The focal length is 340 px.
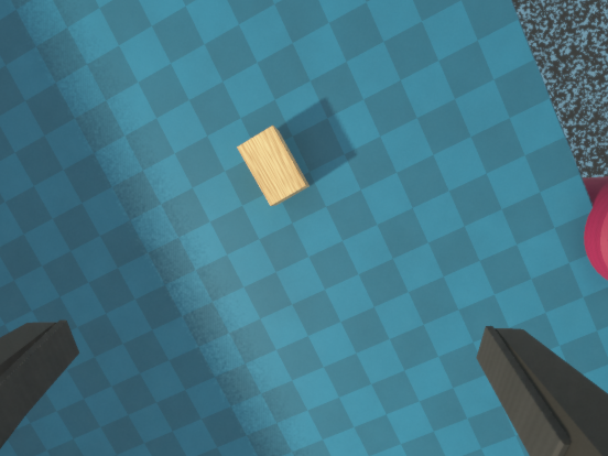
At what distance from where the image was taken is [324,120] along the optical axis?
0.271 metres

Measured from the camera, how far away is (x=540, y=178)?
0.256m

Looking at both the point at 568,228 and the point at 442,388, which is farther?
the point at 442,388

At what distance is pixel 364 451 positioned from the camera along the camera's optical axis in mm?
294

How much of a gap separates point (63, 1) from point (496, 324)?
431mm

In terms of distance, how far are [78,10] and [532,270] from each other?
0.414m

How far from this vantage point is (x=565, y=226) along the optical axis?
257 millimetres

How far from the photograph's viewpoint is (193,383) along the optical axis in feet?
1.002

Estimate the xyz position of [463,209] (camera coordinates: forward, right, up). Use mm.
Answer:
(265, 126, 14)

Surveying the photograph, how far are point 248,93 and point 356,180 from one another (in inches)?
4.29

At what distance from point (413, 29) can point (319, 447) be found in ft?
1.162

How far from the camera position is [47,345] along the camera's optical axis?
0.080 metres

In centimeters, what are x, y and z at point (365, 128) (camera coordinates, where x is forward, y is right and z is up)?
(26.8, 4.8, 7.8)

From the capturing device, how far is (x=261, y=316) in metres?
0.292

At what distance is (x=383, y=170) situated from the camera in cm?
26.9
